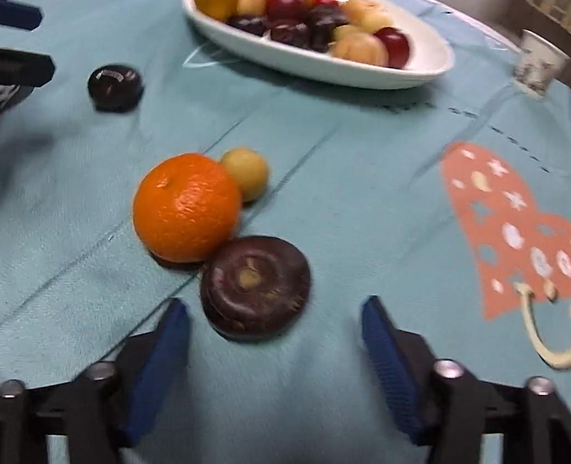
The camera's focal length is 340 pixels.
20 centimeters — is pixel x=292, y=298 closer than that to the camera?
yep
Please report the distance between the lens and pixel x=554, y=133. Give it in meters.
The estimated depth of pixel x=554, y=133 from the camera is 0.288 meters.
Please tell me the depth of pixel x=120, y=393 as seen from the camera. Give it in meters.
Measured from the camera, pixel x=120, y=393 is 0.068 meters away.
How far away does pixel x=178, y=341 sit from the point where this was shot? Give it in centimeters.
Pixel x=178, y=341 sits 10.5 centimeters from the camera.
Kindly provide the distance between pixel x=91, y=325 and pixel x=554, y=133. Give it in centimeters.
The straight-line distance between pixel x=91, y=325 and pixel x=554, y=133 is 45.1 centimeters.
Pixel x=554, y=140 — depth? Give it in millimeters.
The estimated depth of pixel x=554, y=140 from the camera is 279 millimeters.
